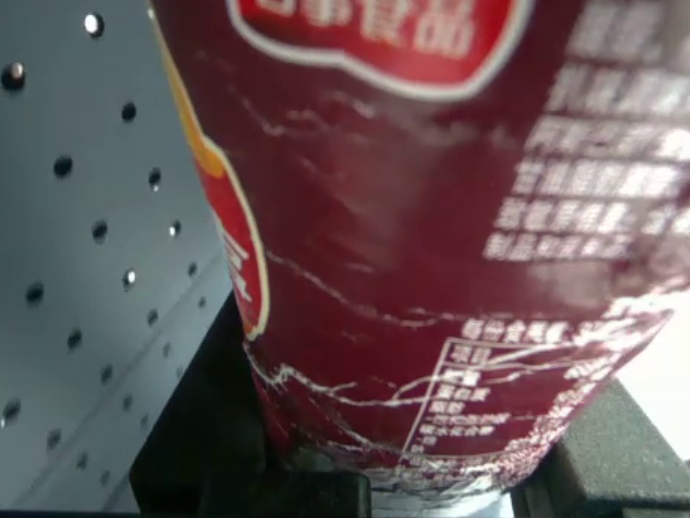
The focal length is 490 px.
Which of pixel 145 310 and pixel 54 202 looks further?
pixel 145 310

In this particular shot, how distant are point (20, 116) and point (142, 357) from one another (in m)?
0.100

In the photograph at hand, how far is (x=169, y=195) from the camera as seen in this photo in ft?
0.512

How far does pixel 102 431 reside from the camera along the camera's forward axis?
0.171 m

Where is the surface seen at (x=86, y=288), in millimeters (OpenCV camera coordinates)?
(-72, 8, 136)

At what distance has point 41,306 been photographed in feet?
0.406

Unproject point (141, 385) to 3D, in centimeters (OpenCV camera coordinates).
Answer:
(-7.7, 4.8, 18.4)

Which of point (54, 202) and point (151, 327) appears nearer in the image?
point (54, 202)

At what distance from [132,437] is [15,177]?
0.126 m

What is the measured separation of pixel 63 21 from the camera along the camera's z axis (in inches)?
4.12

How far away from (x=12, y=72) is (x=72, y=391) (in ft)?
0.307

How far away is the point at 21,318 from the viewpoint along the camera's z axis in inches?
4.70

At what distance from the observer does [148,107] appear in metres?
0.134

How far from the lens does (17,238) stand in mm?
110

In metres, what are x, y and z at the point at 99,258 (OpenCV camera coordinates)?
(-0.069, 0.000, 0.137)

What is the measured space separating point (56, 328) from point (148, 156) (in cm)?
5.4

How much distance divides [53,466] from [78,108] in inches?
4.40

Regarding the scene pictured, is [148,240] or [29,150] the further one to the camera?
[148,240]

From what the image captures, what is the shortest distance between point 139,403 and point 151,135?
105 millimetres

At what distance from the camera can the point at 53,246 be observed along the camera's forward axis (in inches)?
4.73

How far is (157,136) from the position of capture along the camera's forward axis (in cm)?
14.1
